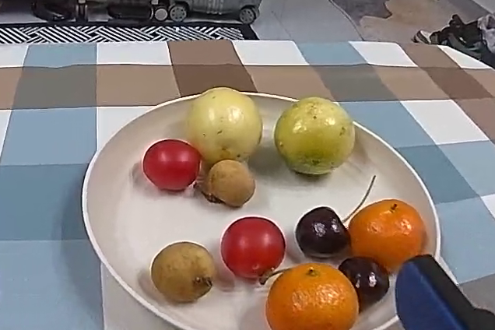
Locate a red tomato with one point. Return JSON.
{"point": [170, 163]}
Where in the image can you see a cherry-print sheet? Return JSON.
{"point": null}
Where in the image do you see a small brown longan, and how far from the camera (in mm)? Return JSON.
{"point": [227, 181], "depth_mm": 304}
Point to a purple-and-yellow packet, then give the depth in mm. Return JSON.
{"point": null, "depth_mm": null}
Find a white plate. Give the pixel, then the depth in mm. Return JSON.
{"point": [121, 226], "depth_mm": 287}
